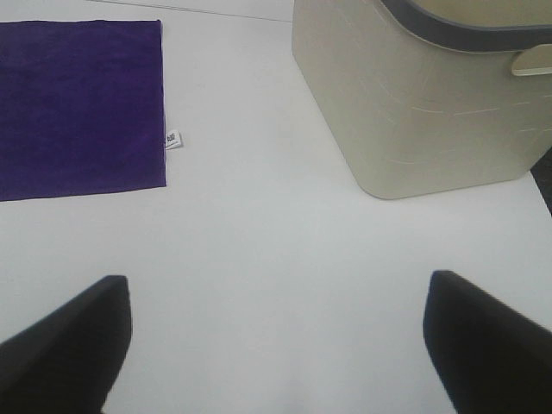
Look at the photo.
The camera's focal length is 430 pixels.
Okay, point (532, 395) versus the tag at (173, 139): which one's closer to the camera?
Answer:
Point (532, 395), it seems.
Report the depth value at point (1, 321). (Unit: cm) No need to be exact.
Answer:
About 34 centimeters from the camera.
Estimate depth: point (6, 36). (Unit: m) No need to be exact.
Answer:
I'd estimate 0.57 meters.
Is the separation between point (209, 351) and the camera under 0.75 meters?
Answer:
Yes.
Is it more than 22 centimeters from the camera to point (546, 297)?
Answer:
Yes.
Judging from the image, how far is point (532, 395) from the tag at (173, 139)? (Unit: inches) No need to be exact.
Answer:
They're about 18 inches apart.
